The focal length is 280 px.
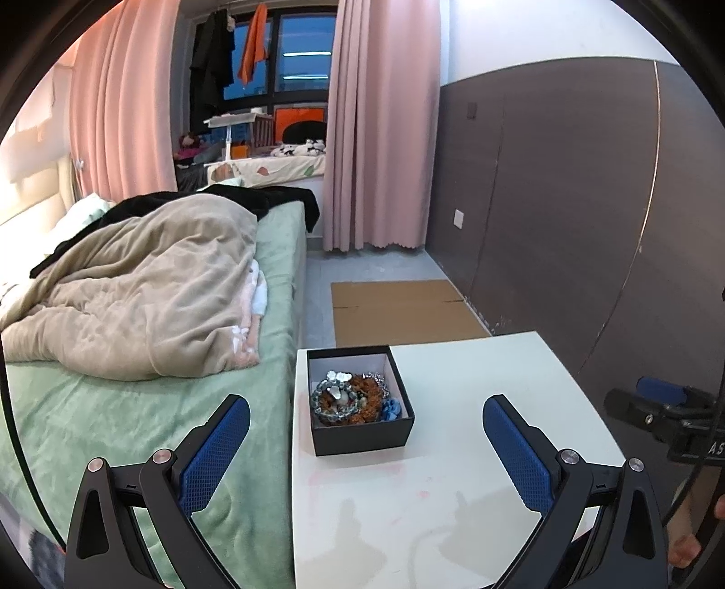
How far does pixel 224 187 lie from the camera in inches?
41.46

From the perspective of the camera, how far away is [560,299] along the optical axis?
745 millimetres

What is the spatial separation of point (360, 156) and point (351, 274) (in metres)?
0.695

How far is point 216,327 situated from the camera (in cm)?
38.9

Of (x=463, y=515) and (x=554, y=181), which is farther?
(x=554, y=181)

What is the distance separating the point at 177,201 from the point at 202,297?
36.4 centimetres

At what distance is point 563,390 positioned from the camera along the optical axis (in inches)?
13.71

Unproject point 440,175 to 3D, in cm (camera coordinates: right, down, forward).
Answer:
(47.1, -87.1, 154.4)

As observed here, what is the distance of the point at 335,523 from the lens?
21.4cm

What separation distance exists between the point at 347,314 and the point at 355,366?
91.2 centimetres

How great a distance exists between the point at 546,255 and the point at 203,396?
39.95 inches

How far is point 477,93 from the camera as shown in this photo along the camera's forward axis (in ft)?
3.166

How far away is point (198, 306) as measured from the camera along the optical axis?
40.6 cm

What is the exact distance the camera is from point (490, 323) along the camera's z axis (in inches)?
46.28

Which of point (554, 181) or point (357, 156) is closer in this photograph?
point (554, 181)

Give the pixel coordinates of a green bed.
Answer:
[113, 421]

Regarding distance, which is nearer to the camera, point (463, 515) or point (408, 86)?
point (463, 515)

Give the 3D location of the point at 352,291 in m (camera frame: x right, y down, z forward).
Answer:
(-0.064, -0.123, 1.435)
